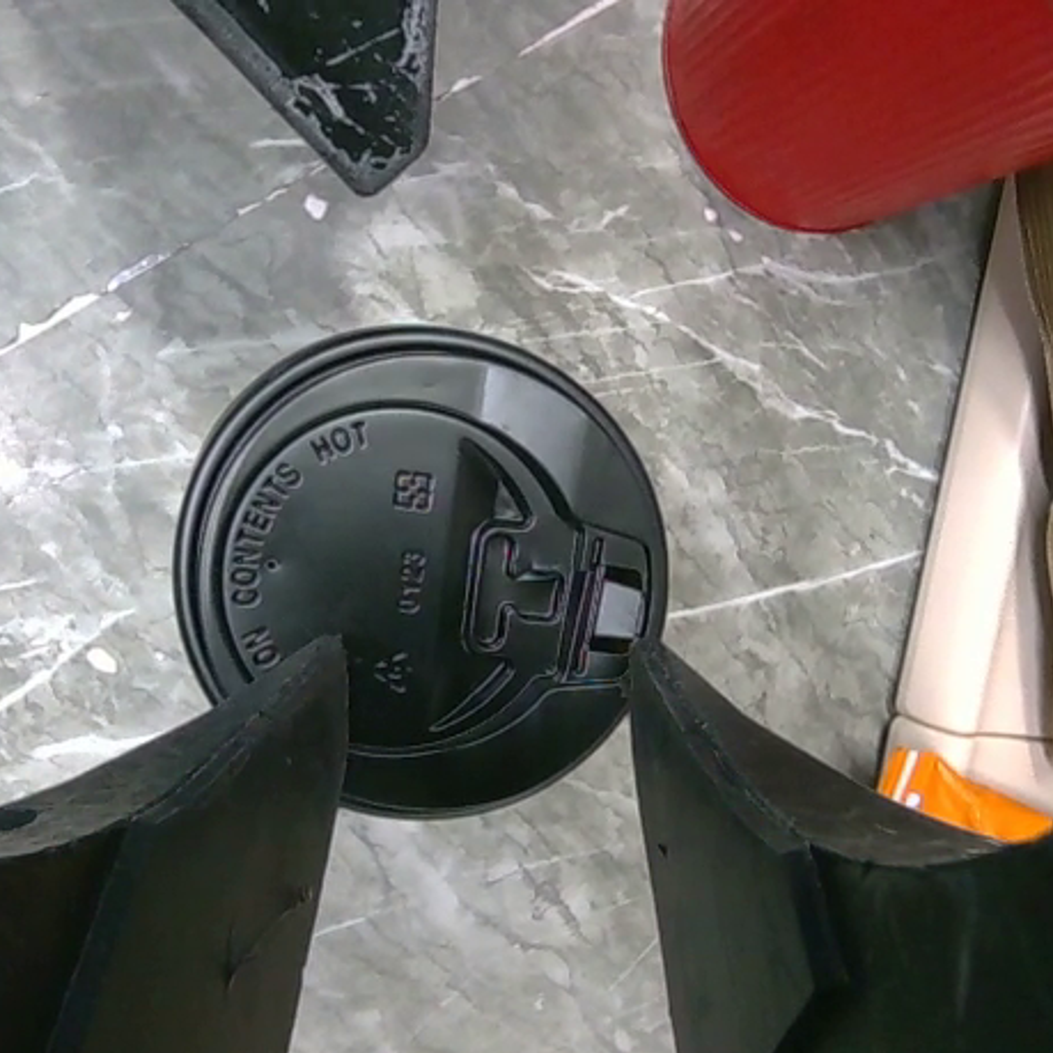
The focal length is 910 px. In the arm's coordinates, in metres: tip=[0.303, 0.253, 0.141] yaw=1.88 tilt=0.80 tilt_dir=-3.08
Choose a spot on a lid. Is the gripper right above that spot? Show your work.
Lid: at (414, 494)
Going straight down, the gripper lands at: (483, 652)
Error right in the image ~ -0.010 m
Error up in the image ~ 0.026 m
Image right, in the arm's axes = (cos(yaw), sin(yaw)) = (cos(1.88), sin(1.88)) = (-0.304, 0.953)
Image up, in the arm's axes = (-sin(yaw), cos(yaw)) = (-0.953, -0.304)
Move = error right * image right + error up * image up = -0.010 * (-0.304, 0.953) + 0.026 * (-0.953, -0.304) = (-0.022, -0.017) m
Target = tip + move = (0.303, 0.253) + (-0.022, -0.017) = (0.281, 0.236) m
Distance to move = sqrt((-0.022)**2 + (-0.017)**2) = 0.028 m
Lined up (within 0.02 m)? 0.028 >= 0.02, so no
